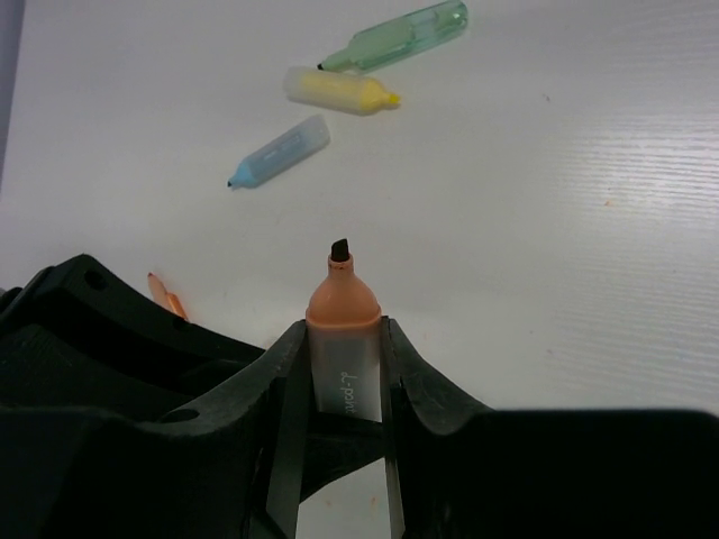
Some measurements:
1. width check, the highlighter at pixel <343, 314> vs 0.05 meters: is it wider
no
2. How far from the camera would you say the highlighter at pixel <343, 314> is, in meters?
0.134 meters
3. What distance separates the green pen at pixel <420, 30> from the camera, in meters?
0.303 meters
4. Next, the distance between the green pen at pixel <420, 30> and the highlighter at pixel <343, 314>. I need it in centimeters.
25.0 centimeters
